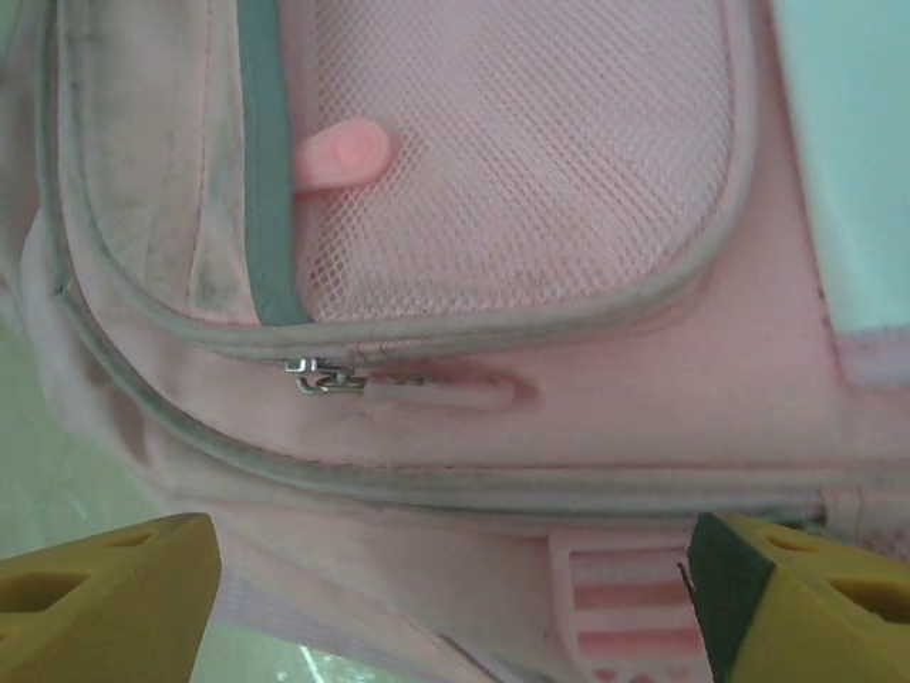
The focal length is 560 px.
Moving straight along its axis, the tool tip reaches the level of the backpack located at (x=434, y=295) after 4 centimetres.
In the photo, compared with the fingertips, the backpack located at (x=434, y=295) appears higher.
